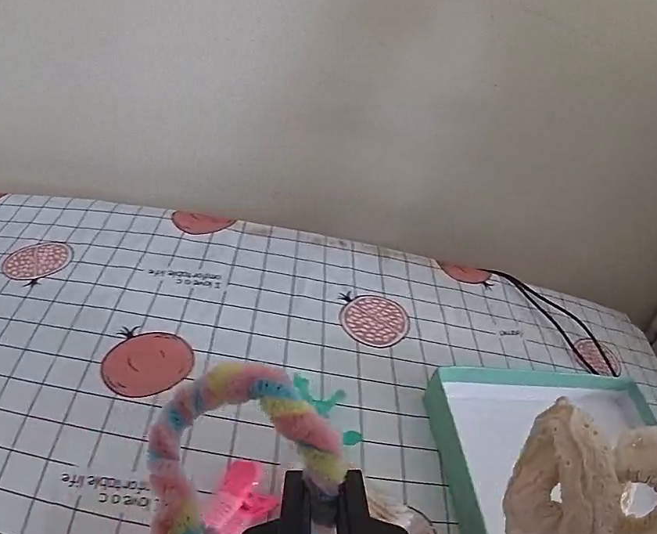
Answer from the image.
closer one (point (546, 474), point (624, 276)): point (546, 474)
the green-rimmed tray at (456, 462) range from camera: 0.291 meters
farther one between point (326, 344) and point (535, 194): point (535, 194)
point (297, 246) z distance from camera: 0.498 meters
measured depth of point (213, 160): 0.542 meters
camera-to-point (386, 182) distance: 0.553 meters
